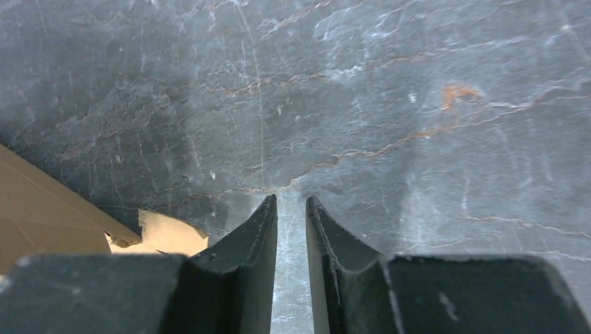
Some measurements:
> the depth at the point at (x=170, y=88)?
7.6 in, roughly.
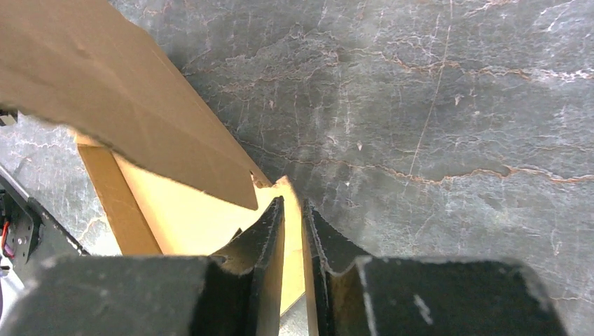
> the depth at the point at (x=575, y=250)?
5.3 in, roughly.
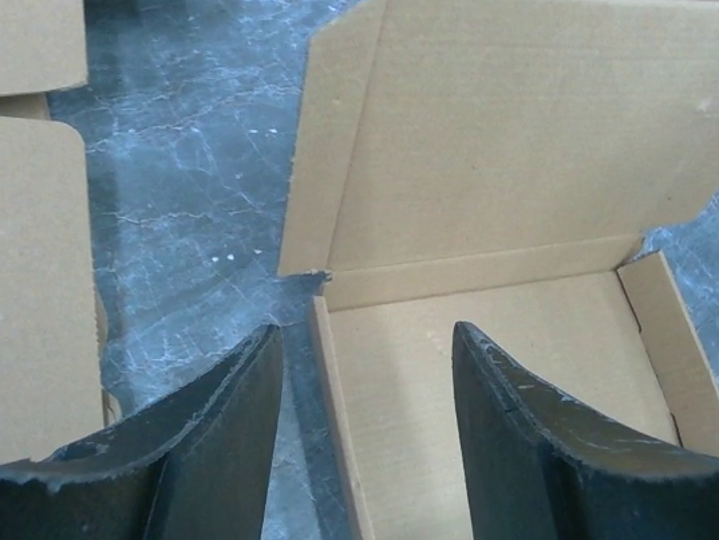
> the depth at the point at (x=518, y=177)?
9.9 in, roughly.
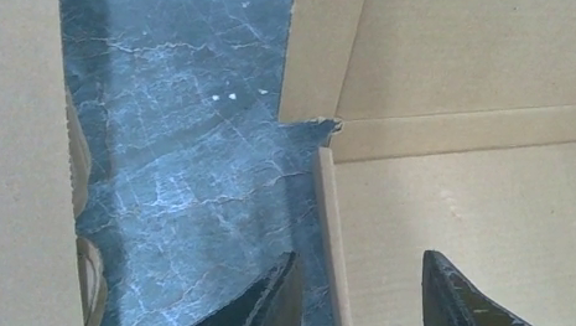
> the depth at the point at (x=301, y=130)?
9.6 in, roughly.
